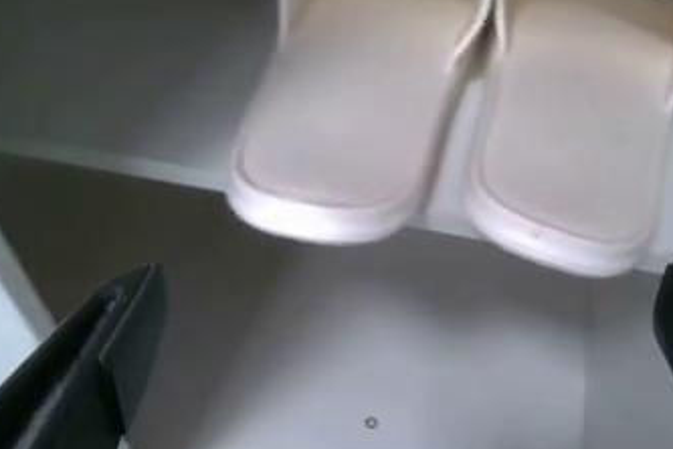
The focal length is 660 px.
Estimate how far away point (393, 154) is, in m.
0.26
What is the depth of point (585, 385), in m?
0.45
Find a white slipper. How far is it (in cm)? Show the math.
Position in the image: (385, 15)
Opposite edges: (269, 68), (452, 112)
Apparent span = √((452 - 269)² + (112 - 68)²) = 188 px
Actual span ≈ 8.3 cm
Distance = focal length · actual span / apparent span = 660 · 8.3 / 188 = 29.1 cm
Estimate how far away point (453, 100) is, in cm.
28.1
